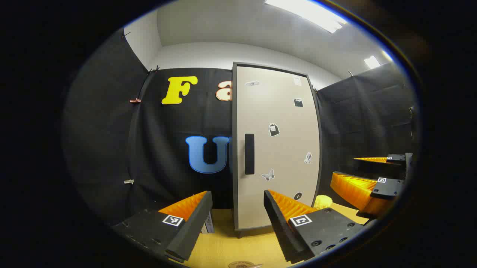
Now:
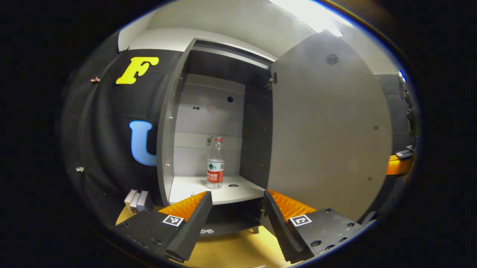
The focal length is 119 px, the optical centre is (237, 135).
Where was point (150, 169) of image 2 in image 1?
[211, 177]
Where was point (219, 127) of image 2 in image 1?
hidden
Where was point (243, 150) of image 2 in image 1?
hidden
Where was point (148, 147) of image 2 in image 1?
[204, 158]
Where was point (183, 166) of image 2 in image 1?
hidden
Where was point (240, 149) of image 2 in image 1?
hidden
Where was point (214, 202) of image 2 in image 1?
hidden
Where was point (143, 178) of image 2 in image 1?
[200, 185]
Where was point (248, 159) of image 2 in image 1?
hidden
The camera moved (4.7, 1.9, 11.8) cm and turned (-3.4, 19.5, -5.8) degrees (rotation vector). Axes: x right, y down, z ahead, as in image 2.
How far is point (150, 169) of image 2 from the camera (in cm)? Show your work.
Same point in image 1: (211, 177)
Lens distortion: too large to triangulate
Depth ~ 56.3 cm
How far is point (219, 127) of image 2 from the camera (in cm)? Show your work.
Same point in image 1: hidden, so can't triangulate
Depth ~ 63.1 cm
